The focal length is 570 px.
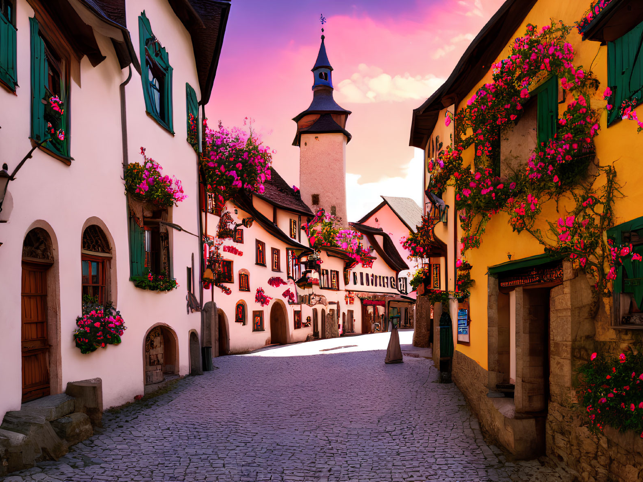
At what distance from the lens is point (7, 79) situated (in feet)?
20.6

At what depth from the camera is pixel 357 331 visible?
37.9 meters

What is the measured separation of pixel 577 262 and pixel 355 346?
18.7m

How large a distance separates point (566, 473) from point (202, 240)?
37.0 feet

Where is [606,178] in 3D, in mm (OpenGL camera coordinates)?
(2728, 602, -5463)

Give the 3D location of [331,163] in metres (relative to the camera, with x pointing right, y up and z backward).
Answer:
(0.61, 4.62, -34.16)

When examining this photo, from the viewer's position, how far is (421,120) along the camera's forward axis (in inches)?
592

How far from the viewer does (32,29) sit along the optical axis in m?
7.04

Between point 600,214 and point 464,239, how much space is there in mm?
4061

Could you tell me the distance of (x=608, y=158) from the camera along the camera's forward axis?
18.0ft

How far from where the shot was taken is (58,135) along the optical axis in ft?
23.8

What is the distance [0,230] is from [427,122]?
11.4 m

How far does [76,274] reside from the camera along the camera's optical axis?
8.06 meters

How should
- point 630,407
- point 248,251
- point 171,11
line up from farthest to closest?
point 248,251 → point 171,11 → point 630,407

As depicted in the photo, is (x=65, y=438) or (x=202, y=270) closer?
(x=65, y=438)

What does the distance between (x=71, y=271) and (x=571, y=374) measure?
6.44 meters

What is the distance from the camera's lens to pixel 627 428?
4.51 meters

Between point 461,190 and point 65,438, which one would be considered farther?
point 461,190

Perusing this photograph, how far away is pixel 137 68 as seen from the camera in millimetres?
9924

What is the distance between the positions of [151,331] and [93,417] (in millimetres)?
3635

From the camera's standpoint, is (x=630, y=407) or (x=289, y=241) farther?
(x=289, y=241)

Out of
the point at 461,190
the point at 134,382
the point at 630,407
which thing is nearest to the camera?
the point at 630,407

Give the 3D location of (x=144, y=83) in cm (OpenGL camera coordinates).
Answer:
(-340, 302, -1092)
